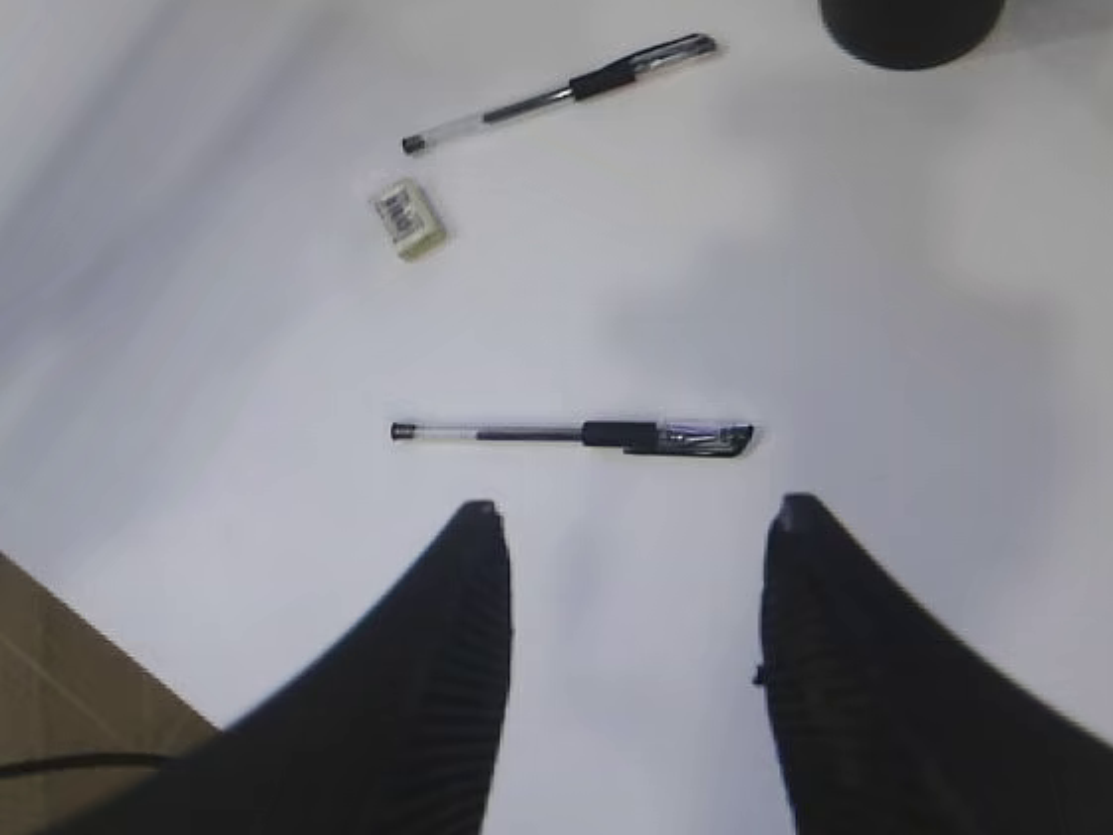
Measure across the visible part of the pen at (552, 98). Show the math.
Physical size ≈ 15.0 cm
Endpoints: (406, 152), (713, 39)
Size in pixels = √((713 − 406)² + (152 − 39)²) = 327 px
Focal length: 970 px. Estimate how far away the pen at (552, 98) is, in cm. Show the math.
Depth = focal length × physical size / size in pixels = 970 × 15.0 / 327 = 44.5 cm
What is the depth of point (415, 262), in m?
0.439
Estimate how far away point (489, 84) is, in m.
0.461
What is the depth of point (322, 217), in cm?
45.7
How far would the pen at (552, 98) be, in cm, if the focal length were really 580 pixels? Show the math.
Depth = focal length × physical size / size in pixels = 580 × 15.0 / 327 = 26.6 cm
